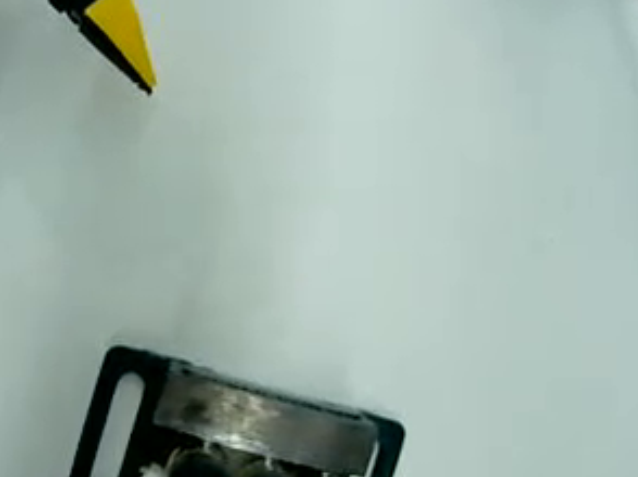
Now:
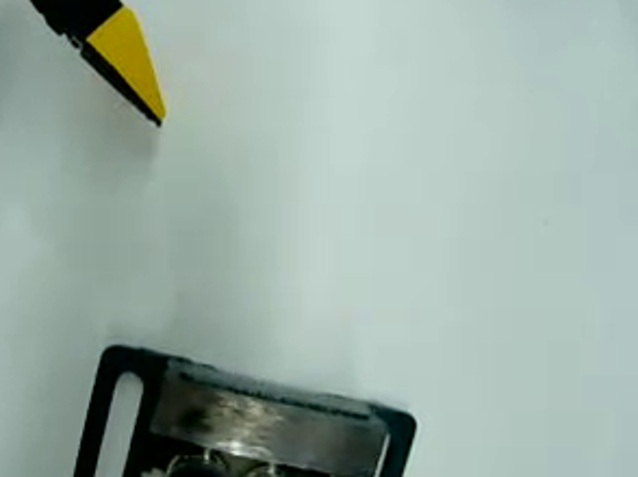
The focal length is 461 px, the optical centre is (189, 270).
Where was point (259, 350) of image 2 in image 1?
[255, 352]
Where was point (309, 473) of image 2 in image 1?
[303, 469]
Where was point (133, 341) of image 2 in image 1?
[137, 343]
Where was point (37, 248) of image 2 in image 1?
[43, 245]
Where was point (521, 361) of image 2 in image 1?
[509, 373]
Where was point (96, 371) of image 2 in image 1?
[99, 371]
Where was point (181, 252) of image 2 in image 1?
[183, 256]
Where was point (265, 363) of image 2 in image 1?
[262, 365]
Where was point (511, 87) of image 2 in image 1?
[503, 112]
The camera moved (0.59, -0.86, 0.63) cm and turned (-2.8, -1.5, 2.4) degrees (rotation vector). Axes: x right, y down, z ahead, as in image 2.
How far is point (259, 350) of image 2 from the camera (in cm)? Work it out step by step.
In image 1: (255, 352)
Lens distortion: small
With the camera's turn undone = (255, 352) rotated by (2.8, 1.5, -2.4) degrees = (270, 326)
Shift in y = 326 - 350 = -24 px
Pixels from centre = 326 - 270 = 56 px
Depth = (focal length × move down - pixels from centre × move ahead) / shift = (461 × (-0.86) - 56 × 0.63) / (-24) = (-396.46 - 35.28) / (-24) = -431.74 / (-24) = 18.0 cm
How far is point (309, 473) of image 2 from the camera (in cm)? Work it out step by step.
In image 1: (303, 469)
Lens distortion: too large to triangulate
Depth by eye ≈ 13.6 cm
